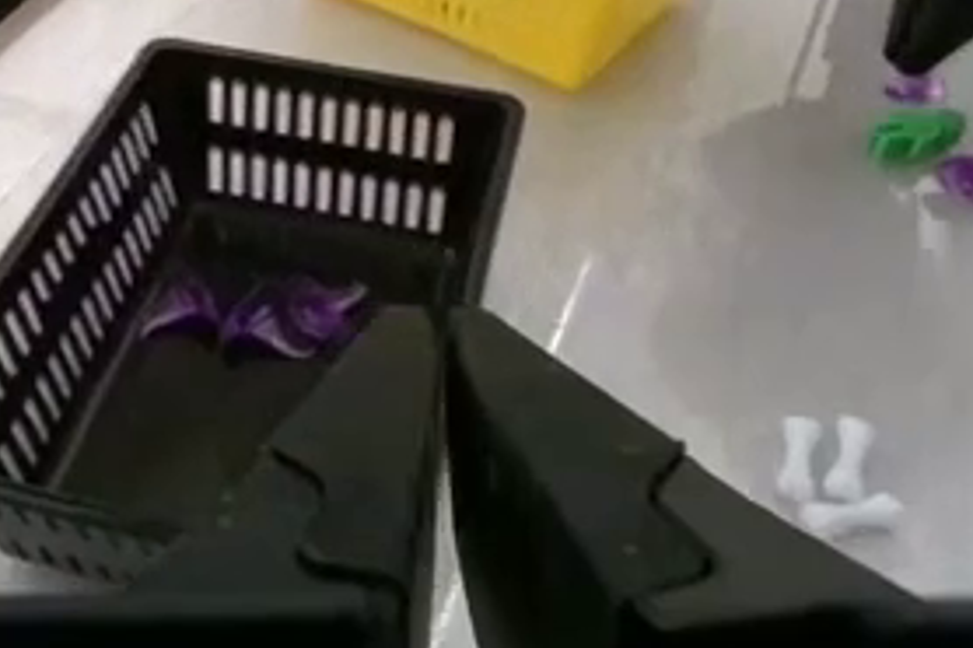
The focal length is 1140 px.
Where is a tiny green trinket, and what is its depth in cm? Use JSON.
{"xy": [915, 134], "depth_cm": 37.3}
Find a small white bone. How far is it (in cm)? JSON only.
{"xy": [855, 432], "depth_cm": 29.1}
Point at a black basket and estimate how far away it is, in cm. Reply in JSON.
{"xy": [264, 166], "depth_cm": 34.3}
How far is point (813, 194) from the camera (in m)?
0.365
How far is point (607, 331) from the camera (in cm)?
32.1
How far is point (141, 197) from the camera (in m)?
0.324
